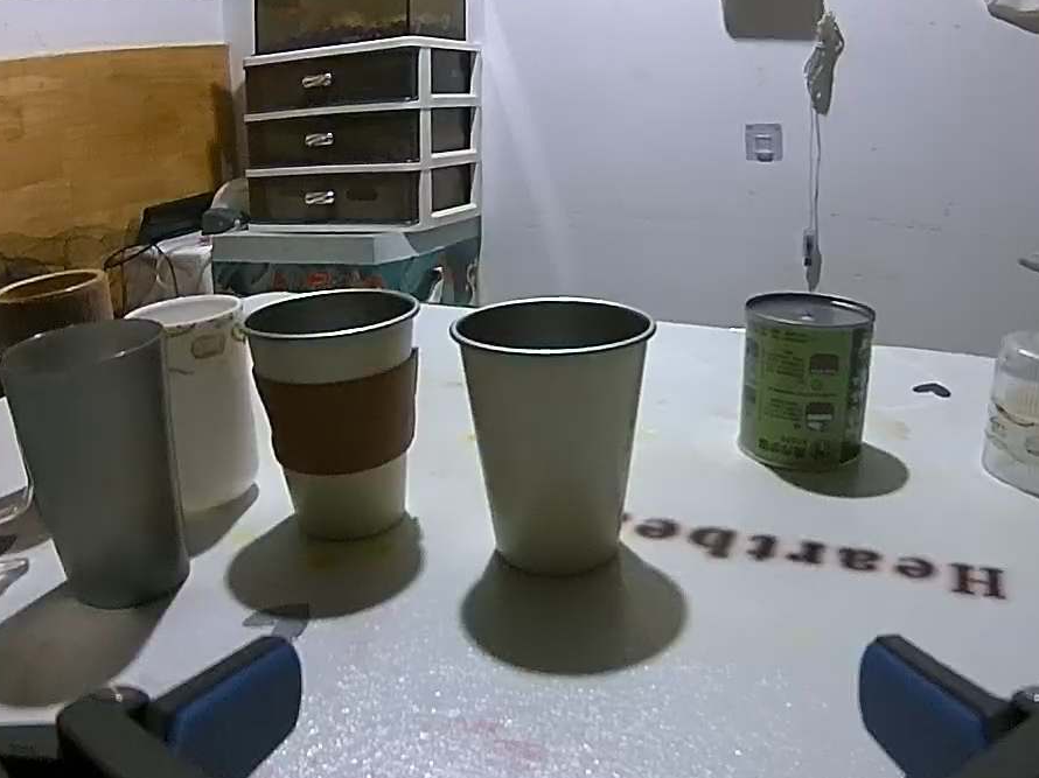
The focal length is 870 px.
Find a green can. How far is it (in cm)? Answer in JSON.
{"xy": [804, 343], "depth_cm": 43.5}
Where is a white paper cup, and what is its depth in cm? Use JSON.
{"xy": [552, 370], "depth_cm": 31.8}
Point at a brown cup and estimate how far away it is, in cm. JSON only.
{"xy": [53, 301], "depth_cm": 37.8}
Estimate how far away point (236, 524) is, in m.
0.405
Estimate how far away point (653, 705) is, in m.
0.285
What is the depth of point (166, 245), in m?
1.277
